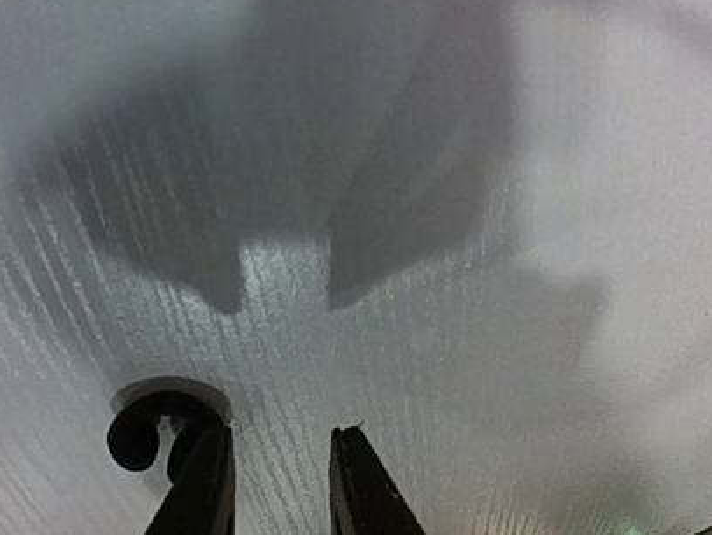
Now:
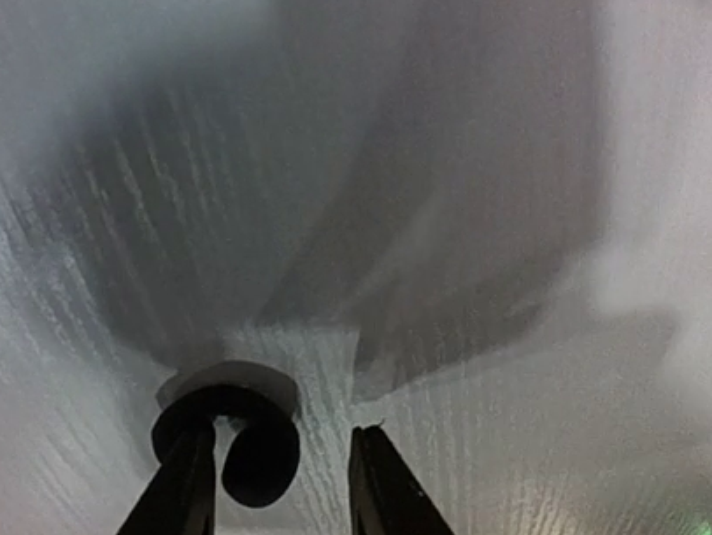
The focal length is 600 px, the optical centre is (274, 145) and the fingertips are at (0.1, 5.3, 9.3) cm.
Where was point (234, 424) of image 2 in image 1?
[175, 427]
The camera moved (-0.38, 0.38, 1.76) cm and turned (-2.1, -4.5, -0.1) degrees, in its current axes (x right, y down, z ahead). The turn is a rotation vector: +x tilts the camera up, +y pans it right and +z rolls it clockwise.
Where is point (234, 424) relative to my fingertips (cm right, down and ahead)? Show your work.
Match in image 1: (175, 427)
Lens distortion: too large to triangulate
Depth by eye ≈ 10.0 cm
Right of the camera ≈ -0.7 cm
Down from the camera ≈ 5.0 cm
From the fingertips = (right, down, depth) − fingertips = (-0.7, 5.0, 10.0) − (0.1, 5.3, 9.3) = (-0.8, -0.3, 0.7) cm
Between the fingers? maybe
